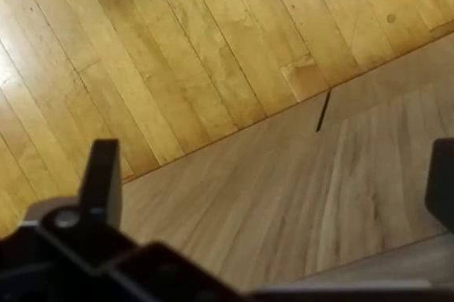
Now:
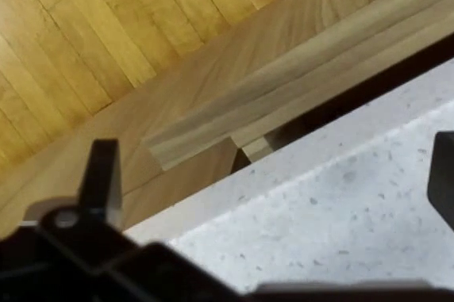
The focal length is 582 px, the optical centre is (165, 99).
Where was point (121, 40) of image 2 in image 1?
[149, 111]
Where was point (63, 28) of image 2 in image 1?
[91, 93]
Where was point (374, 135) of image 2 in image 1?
moved
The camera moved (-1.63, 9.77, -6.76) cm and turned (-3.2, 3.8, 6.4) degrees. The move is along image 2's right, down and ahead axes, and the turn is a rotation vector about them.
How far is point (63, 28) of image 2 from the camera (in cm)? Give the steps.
Same point in image 1: (91, 93)
Lens distortion: small
Without the rotation = (91, 93) rotated by (3.2, -3.8, -6.4) degrees = (49, 71)
Disparity in y = 71 - 28 = 43 px
Pixels from centre = 71 - 99 = -28 px
Depth = (focal length * move down - pixels from centre * move ahead) / disparity = (582 * 9.77 - (-28) * (-6.76)) / 43 = (5686.14 - 189.28) / 43 = 5496.86 / 43 = 127.8 cm
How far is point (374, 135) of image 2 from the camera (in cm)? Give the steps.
Same point in image 1: it moved, so can't triangulate
Estimated depth ~ 20.3 cm
